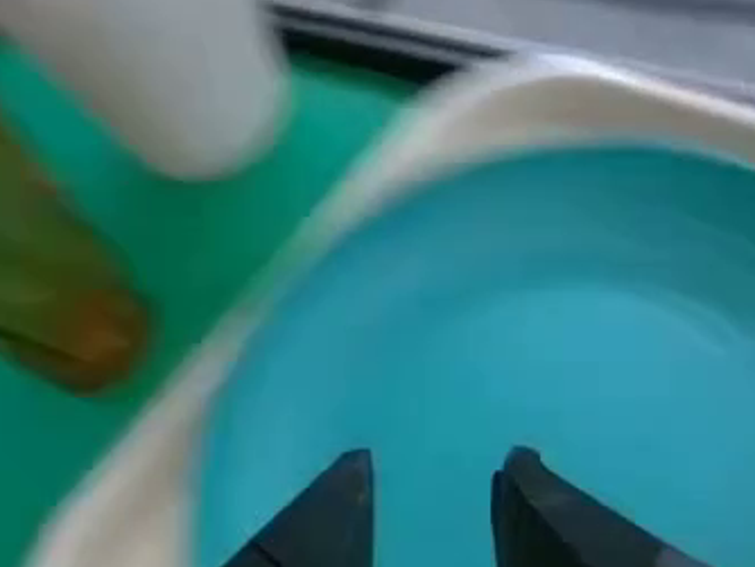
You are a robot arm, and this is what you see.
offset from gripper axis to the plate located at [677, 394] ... right 10 cm and down 5 cm
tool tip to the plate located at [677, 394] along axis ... 16 cm
